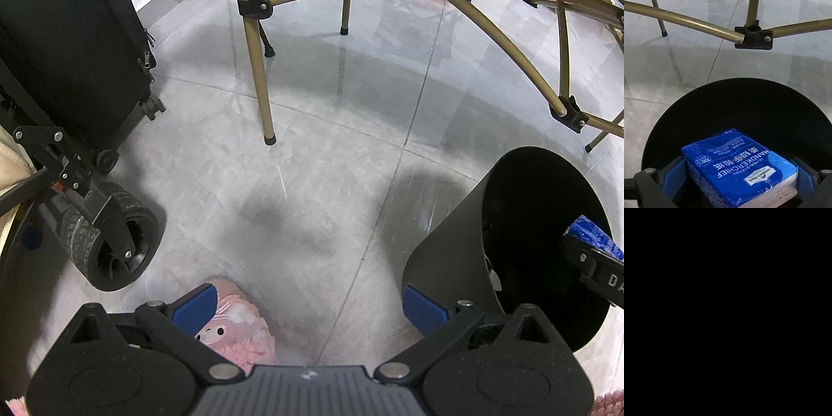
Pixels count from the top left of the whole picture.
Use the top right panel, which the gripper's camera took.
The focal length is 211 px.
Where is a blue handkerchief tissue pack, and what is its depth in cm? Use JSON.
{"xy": [738, 172], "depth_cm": 11.5}
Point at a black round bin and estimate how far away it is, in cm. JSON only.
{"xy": [809, 111], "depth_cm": 24.9}
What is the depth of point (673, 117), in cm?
25.3
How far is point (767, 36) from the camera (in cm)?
25.1
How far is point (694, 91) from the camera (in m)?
0.258
